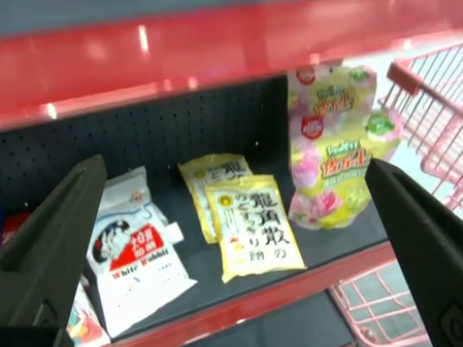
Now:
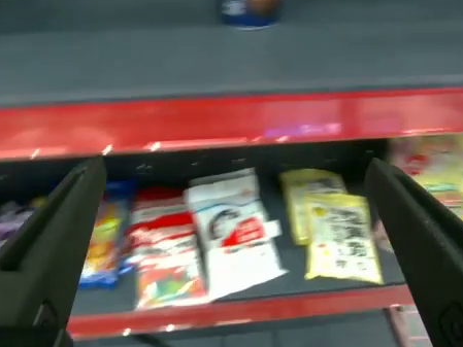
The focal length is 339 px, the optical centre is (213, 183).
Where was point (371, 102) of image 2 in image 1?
[193, 26]
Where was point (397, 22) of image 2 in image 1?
out of view
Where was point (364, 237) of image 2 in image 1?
[278, 219]
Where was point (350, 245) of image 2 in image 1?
[264, 232]
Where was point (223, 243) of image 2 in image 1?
[113, 265]
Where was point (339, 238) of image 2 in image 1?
[252, 226]
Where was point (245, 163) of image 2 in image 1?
[134, 162]
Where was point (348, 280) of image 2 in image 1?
[269, 273]
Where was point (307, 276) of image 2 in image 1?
[224, 279]
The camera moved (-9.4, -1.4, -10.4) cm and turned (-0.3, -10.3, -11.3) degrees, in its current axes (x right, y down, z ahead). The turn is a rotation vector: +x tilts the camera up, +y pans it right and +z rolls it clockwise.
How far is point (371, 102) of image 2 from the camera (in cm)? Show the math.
Match in image 1: (193, 26)
Lens distortion: small
Without the rotation = (193, 26) rotated by (0.3, 10.3, 11.3) degrees = (286, 27)
Shift in x = 286 - 371 = -85 px
Pixels from centre = 286 - 213 = 73 px
Depth = (focal length · move right - pixels from centre · move ahead) / shift = (339 · (-9.4) - 73 · (-10.4)) / (-85) = (-3186.6 - (-759.2)) / (-85) = -2427.4 / (-85) = 28.6 cm
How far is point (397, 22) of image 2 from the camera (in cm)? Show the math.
Match in image 1: out of view, so can't triangulate
Estimated depth ≈ 38.4 cm
